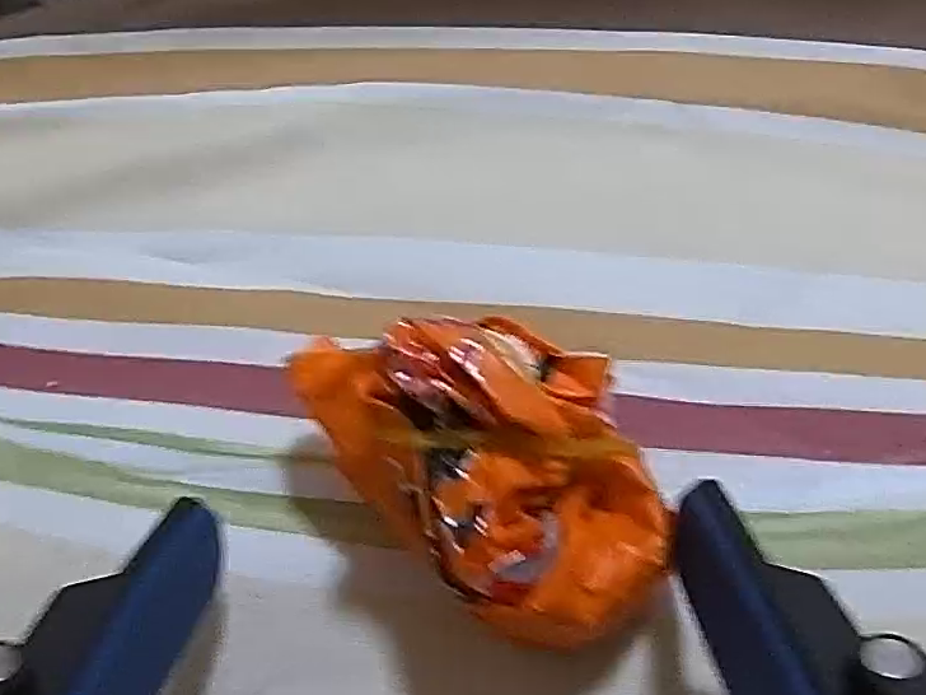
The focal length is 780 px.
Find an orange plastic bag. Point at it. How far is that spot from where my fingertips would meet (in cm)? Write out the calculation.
Where the fingertips would meet: at (437, 509), depth ≈ 13.1 cm
Orange plastic bag: at (480, 435), depth ≈ 10.2 cm
Forward = object depth - fingertip depth = 10.2 - 13.1 = -2.9 cm
Right of the fingertips ≈ 0.6 cm
Down from the fingertips ≈ -1.8 cm
Distance = √(forward² + right² + down²) = √((-2.9)² + 0.6² + (-1.8)²) = 3.5 cm
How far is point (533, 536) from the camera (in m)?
0.098
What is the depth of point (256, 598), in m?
0.123
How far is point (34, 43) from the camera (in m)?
0.234
